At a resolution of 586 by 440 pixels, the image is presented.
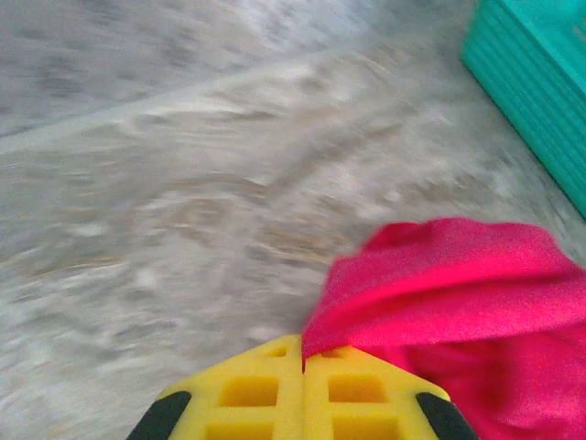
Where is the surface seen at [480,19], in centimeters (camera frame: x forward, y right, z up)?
(40.9, 21.0, 23.1)

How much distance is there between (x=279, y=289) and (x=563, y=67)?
1.113ft

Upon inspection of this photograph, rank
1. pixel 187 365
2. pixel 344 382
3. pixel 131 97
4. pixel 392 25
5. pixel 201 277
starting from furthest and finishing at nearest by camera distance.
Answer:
pixel 392 25 → pixel 131 97 → pixel 201 277 → pixel 187 365 → pixel 344 382

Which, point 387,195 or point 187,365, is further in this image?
point 387,195

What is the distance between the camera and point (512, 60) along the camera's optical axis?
0.392 meters

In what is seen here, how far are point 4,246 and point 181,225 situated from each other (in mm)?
141

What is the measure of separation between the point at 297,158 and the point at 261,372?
0.315 m

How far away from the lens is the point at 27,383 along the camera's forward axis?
0.257m

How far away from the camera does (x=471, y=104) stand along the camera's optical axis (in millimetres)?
445

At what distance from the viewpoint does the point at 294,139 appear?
0.381 meters

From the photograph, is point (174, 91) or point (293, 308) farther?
point (174, 91)

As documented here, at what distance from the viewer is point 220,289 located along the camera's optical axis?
12.08 inches

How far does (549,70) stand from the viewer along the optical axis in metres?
0.354

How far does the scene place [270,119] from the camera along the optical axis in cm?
38.6

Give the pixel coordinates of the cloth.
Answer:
(459,293)

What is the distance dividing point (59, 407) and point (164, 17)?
13.04 inches

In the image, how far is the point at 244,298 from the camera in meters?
0.307

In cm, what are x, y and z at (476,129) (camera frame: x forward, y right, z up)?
(43.0, 21.6, 10.9)
